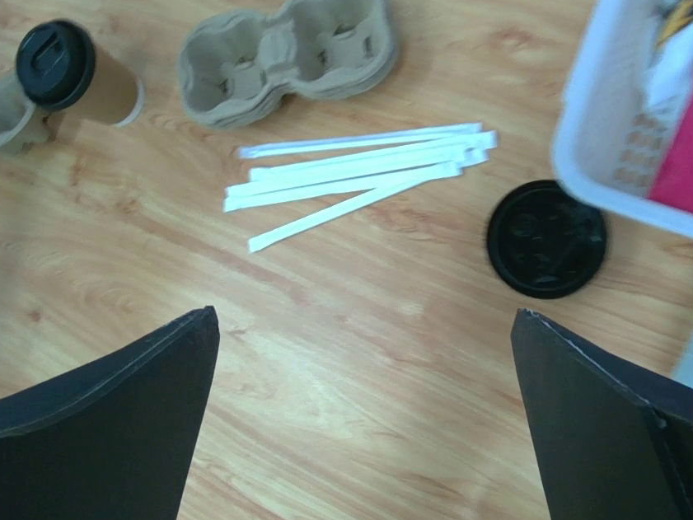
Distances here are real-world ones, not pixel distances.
Let me check the distance from point (345, 422) to point (381, 501).
0.074 m
If I'm looking through this camera, how far away is point (173, 292)?
0.561 m
Point (485, 111) nearer to the lens than point (222, 164)?
yes
